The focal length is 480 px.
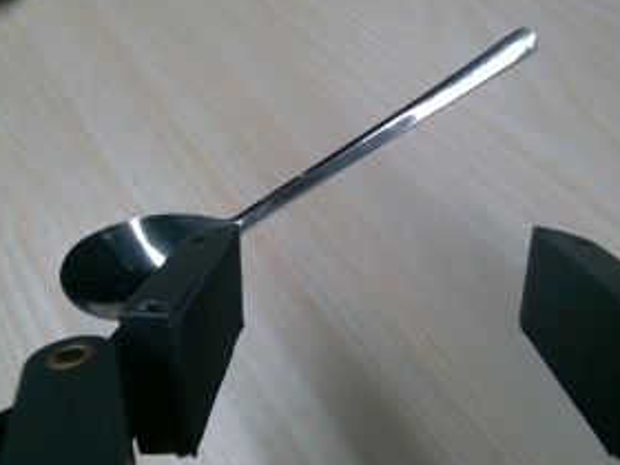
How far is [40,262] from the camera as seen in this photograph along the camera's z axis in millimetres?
166

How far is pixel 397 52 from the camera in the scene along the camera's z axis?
184mm

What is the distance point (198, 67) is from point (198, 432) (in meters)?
0.154

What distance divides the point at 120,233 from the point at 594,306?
131 millimetres

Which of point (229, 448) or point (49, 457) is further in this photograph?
point (229, 448)

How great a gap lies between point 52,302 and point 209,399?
0.339 feet

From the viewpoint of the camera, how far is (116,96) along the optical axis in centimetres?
19.2

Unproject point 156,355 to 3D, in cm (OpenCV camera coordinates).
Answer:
(-2.1, 1.7, 6.9)

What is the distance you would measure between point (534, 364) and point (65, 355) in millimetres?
120

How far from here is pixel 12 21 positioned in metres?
0.216

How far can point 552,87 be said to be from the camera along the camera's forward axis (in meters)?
0.170

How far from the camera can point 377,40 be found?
188 mm

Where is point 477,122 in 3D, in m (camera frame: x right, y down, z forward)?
(0.060, -0.039, 0.168)

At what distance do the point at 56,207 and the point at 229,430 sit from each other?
0.100m

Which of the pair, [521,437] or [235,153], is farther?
[235,153]

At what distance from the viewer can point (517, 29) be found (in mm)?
181

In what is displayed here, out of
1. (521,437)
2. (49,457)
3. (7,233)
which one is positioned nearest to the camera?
(49,457)

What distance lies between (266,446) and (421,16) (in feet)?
0.546

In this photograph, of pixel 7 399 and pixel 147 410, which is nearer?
pixel 147 410

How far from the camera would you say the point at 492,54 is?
17.8 cm

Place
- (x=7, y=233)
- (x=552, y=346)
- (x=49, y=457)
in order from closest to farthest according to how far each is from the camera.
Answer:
1. (x=49, y=457)
2. (x=552, y=346)
3. (x=7, y=233)

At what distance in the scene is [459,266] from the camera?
148mm

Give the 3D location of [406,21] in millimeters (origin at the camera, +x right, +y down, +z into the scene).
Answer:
(39, -85, 190)
